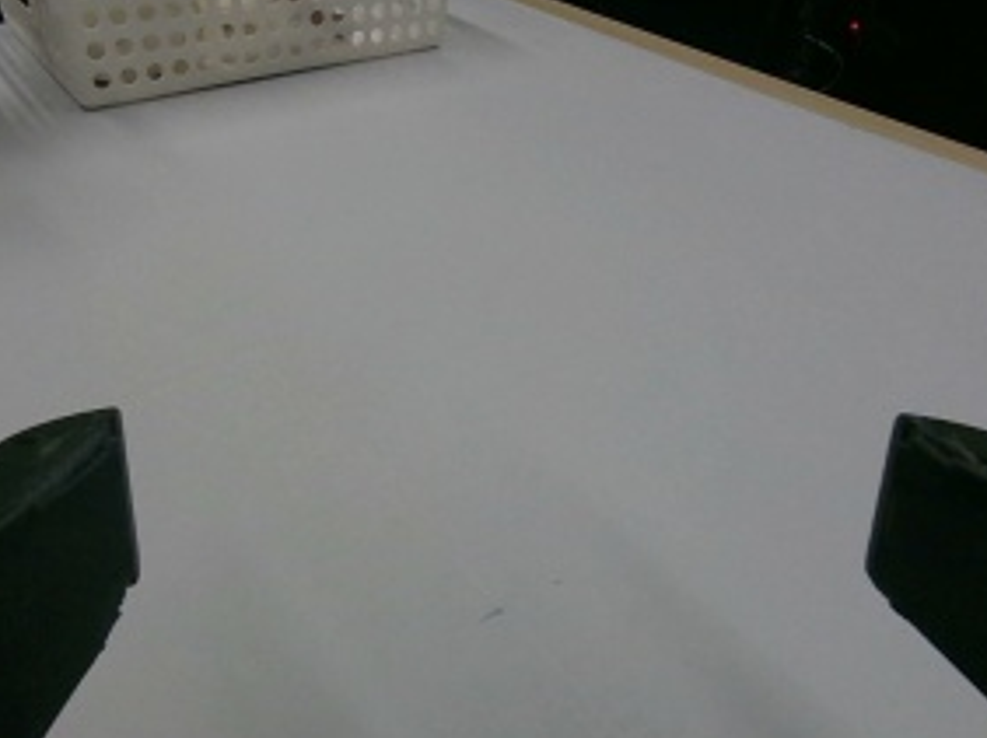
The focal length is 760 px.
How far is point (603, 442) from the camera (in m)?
0.231
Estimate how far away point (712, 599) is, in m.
0.190
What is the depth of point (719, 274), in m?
0.307
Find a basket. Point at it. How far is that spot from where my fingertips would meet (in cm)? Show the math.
Where the fingertips would meet: pixel (496, 435), depth ≈ 11.2 cm
Basket: pixel (236, 26), depth ≈ 41.7 cm
Forward = object depth - fingertip depth = 41.7 - 11.2 = 30.5 cm
Right of the fingertips ≈ -11.9 cm
Down from the fingertips ≈ -20.8 cm
Total distance = √(forward² + right² + down²) = √(30.5² + (-11.9)² + (-20.8)²) = 38.8 cm
